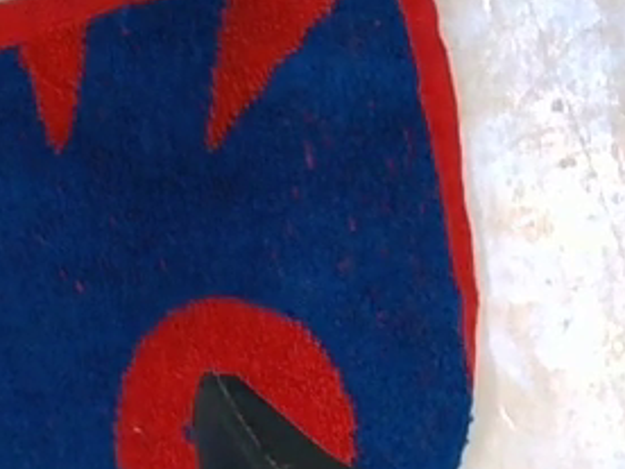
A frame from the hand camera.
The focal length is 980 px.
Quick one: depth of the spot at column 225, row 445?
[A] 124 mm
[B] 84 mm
[A]
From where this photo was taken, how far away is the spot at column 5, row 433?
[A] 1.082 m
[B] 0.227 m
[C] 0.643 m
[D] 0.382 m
[B]
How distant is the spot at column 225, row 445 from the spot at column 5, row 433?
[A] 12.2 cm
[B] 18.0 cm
[A]
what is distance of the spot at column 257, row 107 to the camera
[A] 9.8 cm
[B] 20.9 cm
[B]
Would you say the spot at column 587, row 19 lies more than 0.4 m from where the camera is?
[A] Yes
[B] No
[B]
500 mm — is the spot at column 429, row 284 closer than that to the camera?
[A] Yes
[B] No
[A]
